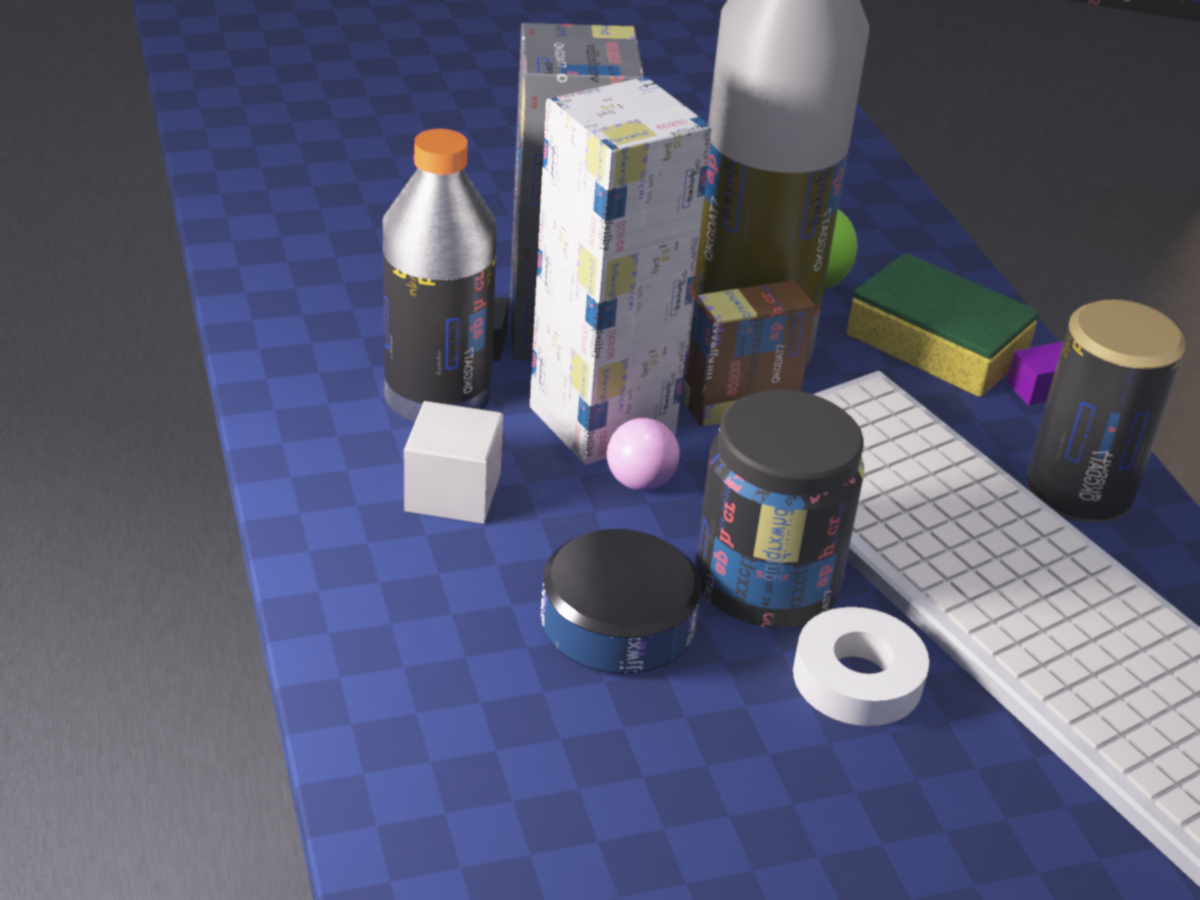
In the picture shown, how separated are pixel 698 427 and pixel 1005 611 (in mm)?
237

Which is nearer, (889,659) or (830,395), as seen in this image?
(889,659)

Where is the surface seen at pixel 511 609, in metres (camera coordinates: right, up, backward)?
(-0.049, -0.088, -0.960)

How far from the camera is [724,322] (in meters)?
1.054

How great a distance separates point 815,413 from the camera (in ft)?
3.071

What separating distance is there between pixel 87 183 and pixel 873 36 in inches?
59.24

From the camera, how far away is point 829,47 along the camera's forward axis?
39.52 inches

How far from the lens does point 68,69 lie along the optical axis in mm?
3010

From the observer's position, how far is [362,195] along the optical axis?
1.297 m

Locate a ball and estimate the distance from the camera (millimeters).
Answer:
(643, 454), 1020 millimeters

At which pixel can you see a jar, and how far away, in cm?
(779, 507), 90.3 cm

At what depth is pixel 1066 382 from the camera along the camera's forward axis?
1.011 m

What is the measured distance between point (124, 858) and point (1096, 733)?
1.127m

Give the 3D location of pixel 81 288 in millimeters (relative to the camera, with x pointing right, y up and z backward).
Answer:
(-739, 230, -2491)

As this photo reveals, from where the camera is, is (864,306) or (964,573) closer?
(964,573)

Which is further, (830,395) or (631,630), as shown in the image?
(830,395)

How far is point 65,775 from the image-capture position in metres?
1.796

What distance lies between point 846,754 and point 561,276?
1.056ft

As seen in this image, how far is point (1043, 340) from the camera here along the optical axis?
120.6 cm
